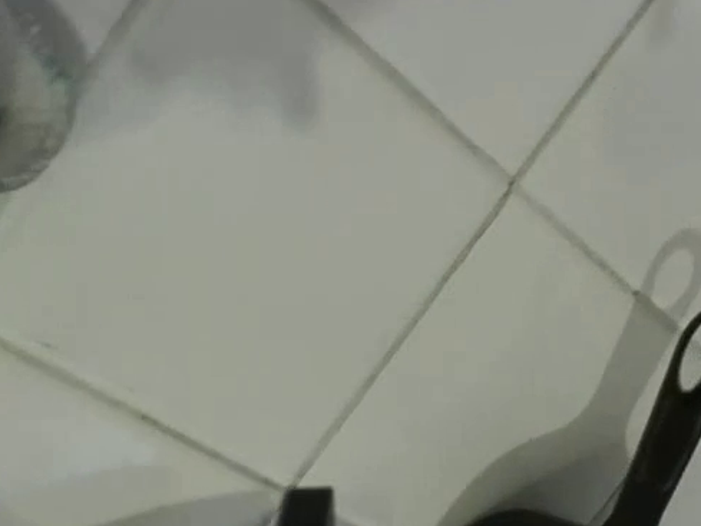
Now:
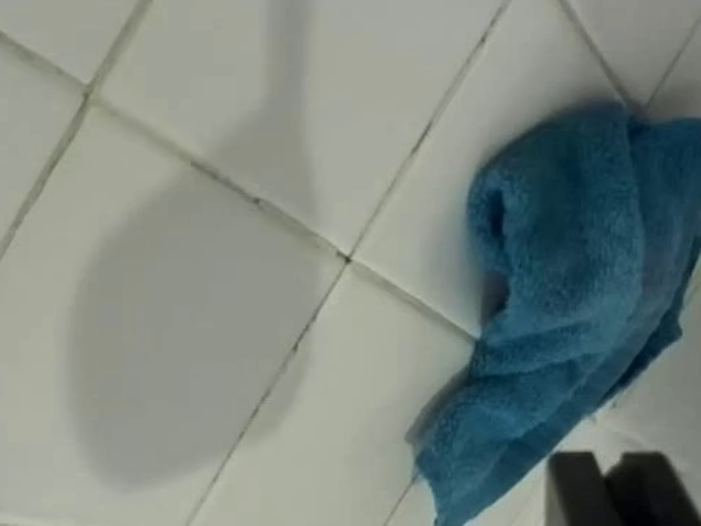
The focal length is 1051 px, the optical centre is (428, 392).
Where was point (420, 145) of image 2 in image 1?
out of view
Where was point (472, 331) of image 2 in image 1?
out of view
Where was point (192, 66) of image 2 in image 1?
[594, 170]
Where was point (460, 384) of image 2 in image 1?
out of view
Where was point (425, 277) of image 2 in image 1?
out of view
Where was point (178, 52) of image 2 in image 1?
[584, 157]
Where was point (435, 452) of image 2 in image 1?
out of view
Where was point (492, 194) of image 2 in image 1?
out of view
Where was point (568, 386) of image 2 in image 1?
out of view
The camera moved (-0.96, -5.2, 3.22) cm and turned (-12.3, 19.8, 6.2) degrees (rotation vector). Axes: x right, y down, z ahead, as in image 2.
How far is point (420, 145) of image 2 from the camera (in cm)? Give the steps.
Same point in image 1: out of view, so can't triangulate
Estimated depth ~ 33.6 cm
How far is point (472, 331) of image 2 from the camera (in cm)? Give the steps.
Same point in image 1: out of view, so can't triangulate
Estimated depth ~ 41.0 cm
